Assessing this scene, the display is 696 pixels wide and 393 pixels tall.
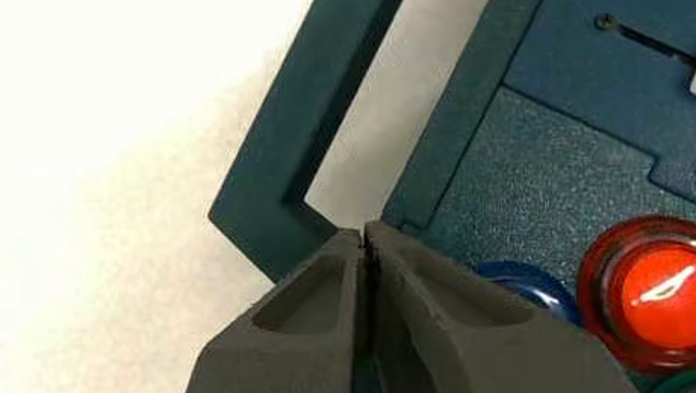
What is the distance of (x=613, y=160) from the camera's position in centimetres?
12.5

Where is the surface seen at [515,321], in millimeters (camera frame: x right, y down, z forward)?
(23, 17, 94)

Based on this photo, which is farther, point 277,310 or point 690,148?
point 690,148

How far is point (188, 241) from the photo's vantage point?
241mm

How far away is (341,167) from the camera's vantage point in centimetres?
23.2

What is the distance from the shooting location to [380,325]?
128mm

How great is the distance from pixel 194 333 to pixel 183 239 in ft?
0.113

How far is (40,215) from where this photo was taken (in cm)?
24.6

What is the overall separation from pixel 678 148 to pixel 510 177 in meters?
0.031

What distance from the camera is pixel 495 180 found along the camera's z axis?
12.9 centimetres

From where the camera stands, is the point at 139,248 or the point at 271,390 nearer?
the point at 271,390

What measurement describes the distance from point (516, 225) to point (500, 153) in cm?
1.4

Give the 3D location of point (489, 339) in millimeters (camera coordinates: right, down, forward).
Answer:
(18, 18, 87)

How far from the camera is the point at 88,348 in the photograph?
0.810 ft

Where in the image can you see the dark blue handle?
[345, 49]

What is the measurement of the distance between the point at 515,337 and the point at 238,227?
0.079 meters

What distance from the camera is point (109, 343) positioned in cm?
24.6

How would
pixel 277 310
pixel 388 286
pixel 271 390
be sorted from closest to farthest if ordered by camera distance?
1. pixel 271 390
2. pixel 277 310
3. pixel 388 286
